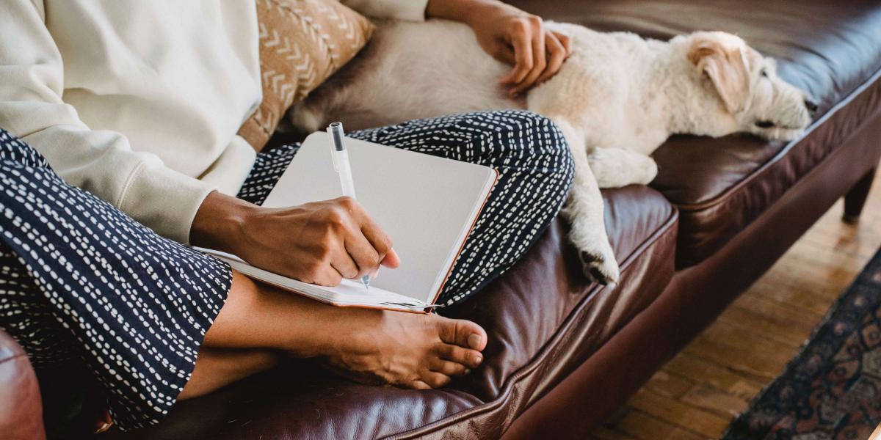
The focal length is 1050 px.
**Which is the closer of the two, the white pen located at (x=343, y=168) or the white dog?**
the white pen

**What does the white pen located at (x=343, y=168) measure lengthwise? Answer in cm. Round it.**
14 cm

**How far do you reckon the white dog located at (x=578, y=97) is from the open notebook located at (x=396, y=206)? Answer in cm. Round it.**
35 cm

